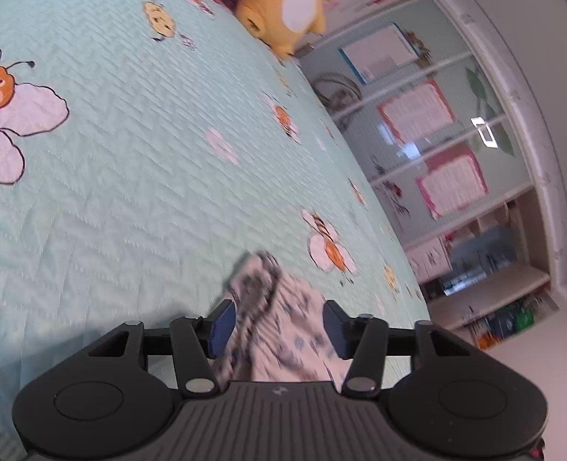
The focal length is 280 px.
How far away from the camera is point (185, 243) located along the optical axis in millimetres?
187

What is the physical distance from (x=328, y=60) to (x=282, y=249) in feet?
7.77

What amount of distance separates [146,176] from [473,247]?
3.43 m

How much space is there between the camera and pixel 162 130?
0.697 ft

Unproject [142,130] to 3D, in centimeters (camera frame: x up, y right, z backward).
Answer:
(8.1, -11.3, -19.0)

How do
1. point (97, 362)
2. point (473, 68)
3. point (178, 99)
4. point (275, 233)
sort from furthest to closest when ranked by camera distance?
point (473, 68) > point (275, 233) > point (178, 99) > point (97, 362)

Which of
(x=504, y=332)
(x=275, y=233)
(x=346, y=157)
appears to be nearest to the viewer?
(x=275, y=233)

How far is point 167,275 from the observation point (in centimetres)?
15.9

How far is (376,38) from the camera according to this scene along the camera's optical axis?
1867 millimetres

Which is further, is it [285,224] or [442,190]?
[442,190]

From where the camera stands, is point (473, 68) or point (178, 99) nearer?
point (178, 99)

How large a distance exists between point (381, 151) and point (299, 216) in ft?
6.91

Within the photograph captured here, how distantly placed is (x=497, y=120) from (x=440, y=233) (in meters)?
1.21

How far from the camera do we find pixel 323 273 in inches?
14.98

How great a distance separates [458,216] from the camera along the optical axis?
2116mm

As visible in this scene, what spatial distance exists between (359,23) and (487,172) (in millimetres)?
1740

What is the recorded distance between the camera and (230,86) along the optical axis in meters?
0.39

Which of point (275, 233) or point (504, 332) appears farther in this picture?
point (504, 332)

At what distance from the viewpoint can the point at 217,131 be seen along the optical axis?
0.29m

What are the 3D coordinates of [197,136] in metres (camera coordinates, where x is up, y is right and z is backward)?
(0.095, -0.086, -0.255)

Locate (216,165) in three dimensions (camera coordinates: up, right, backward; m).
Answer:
(0.066, -0.067, -0.263)

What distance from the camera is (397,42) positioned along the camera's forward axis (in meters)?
1.82

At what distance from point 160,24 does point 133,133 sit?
248mm
